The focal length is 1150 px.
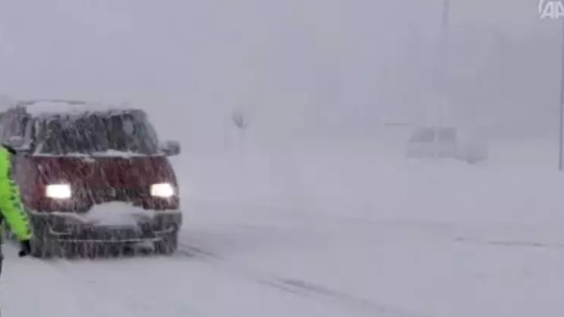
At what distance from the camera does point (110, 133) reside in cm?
1464

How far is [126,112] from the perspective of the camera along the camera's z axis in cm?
1486

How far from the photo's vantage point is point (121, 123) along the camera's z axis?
582 inches

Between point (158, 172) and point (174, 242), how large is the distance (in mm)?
981

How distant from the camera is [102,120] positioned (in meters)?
14.7

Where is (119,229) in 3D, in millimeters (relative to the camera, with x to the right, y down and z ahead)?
(-1901, 827, 13400)

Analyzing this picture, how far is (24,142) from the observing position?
1432 cm

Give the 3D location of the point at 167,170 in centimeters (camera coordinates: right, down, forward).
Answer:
(-139, 14, 1393)

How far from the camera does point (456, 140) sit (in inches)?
2030

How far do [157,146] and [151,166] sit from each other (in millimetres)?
847

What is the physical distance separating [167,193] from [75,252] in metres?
1.58

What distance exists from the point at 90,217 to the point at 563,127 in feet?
64.3

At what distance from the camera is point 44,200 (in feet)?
43.8

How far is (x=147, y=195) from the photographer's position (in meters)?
13.6

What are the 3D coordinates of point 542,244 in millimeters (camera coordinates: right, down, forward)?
(3627, 1202, 16274)

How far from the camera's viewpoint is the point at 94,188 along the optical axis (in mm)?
13419
